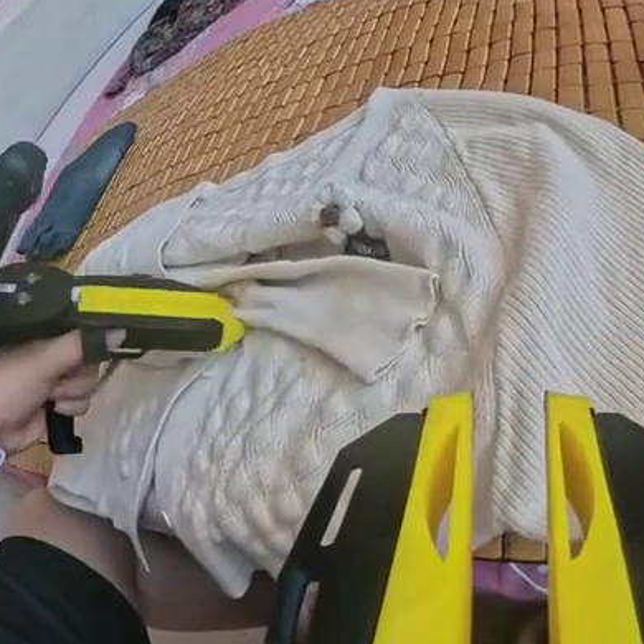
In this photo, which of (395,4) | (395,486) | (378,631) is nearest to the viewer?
(378,631)

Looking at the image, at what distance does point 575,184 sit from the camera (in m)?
0.25

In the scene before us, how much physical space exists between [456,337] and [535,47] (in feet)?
1.01

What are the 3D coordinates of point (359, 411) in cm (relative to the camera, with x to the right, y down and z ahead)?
(2.0, 5.1, 26.5)

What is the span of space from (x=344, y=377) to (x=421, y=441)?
187 mm

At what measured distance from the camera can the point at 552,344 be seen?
0.712 feet

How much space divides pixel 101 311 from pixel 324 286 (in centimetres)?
15.3

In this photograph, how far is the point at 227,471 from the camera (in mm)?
314

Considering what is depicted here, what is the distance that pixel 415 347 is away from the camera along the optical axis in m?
0.26

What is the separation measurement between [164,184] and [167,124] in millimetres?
210

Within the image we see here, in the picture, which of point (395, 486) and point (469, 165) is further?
point (469, 165)

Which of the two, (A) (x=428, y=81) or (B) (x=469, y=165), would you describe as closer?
(B) (x=469, y=165)

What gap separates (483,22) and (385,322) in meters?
0.37

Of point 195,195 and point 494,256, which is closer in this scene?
point 494,256

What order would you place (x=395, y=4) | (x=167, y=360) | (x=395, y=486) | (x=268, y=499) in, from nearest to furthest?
1. (x=395, y=486)
2. (x=268, y=499)
3. (x=167, y=360)
4. (x=395, y=4)

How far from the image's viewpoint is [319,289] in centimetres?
33.2

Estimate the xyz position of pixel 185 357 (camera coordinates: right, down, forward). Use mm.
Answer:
(-114, 26, 393)

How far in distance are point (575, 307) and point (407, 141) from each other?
0.21 m

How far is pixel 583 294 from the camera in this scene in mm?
219

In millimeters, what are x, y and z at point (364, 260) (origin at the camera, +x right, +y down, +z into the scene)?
(27, -42, 318)

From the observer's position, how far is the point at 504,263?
0.26 m

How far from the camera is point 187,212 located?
1.722 ft

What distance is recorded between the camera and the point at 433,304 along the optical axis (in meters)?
0.27
